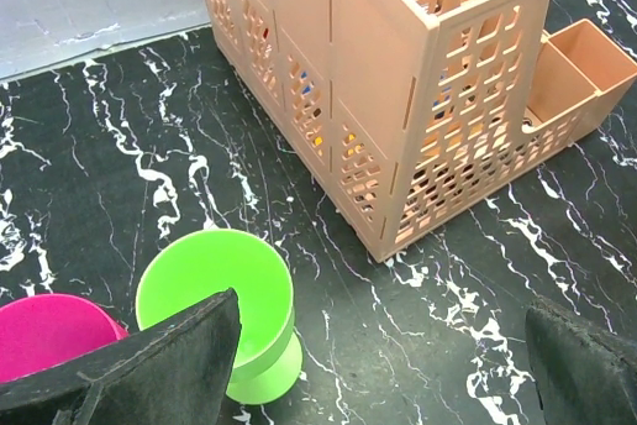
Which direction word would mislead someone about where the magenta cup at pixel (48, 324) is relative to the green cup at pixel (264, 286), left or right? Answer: right
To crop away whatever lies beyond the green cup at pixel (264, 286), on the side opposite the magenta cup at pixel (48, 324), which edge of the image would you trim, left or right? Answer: right
